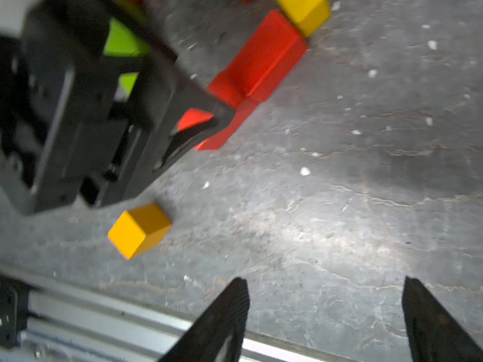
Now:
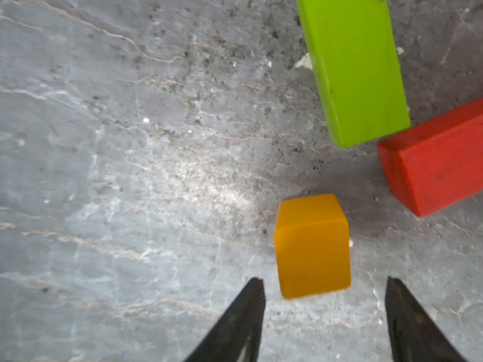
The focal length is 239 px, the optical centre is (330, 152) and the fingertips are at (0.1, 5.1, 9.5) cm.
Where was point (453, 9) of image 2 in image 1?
[210, 43]
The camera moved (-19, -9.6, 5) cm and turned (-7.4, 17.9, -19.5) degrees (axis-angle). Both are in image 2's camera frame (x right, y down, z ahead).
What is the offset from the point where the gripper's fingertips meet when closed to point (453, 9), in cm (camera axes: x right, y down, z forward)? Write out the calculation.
Match in image 1: (210, 43)
Lens distortion: small
Without the rotation = (210, 43) rotated by (7.4, -17.9, 19.5) degrees = (148, -90)
Shift in x = 148 − 453 = -305 px
Pixels from centre = 148 − 330 = -182 px
Depth = (focal length × move right − pixels from centre × move ahead) ÷ shift = (239 × (-19) − (-182) × 5) ÷ (-305) = (-4541 − (-910)) ÷ (-305) = -3631 ÷ (-305) = 11.9 cm
Right of the camera ≈ 6.2 cm
Down from the camera ≈ -6.7 cm
From the fingertips = (right, down, depth) − fingertips = (6.2, -6.7, 11.9) − (0.1, 5.1, 9.5) = (6.1, -11.8, 2.4) cm
Would closing now pinch that exact spot? no
